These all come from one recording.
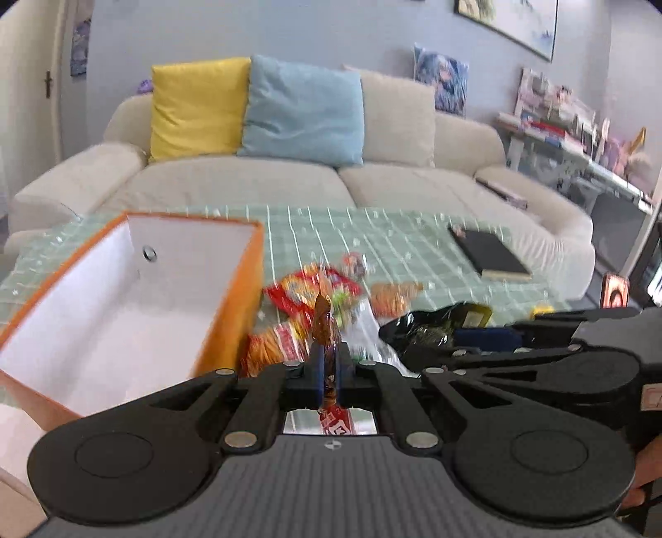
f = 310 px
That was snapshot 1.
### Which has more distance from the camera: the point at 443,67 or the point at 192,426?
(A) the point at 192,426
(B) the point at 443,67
(B) the point at 443,67

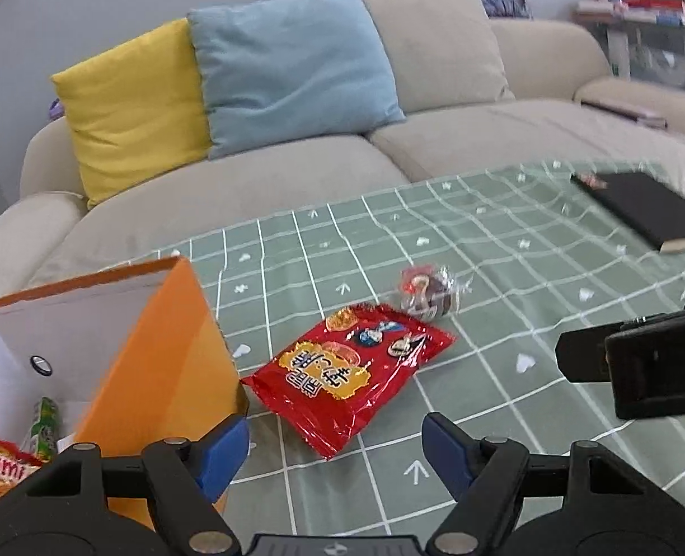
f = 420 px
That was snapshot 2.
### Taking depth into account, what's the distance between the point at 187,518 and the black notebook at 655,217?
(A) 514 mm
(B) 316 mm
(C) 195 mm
(A) 514 mm

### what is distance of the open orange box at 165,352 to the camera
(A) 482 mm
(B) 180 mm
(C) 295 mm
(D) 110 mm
(B) 180 mm

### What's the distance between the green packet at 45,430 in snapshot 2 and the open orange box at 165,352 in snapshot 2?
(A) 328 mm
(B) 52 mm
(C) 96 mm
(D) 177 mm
(D) 177 mm

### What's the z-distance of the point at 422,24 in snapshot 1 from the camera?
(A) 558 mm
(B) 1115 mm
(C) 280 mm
(B) 1115 mm

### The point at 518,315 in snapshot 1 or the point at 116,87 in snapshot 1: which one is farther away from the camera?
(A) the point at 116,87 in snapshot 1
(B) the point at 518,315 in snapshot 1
(A) the point at 116,87 in snapshot 1

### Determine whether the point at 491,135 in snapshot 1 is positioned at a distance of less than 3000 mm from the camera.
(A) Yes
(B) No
(A) Yes

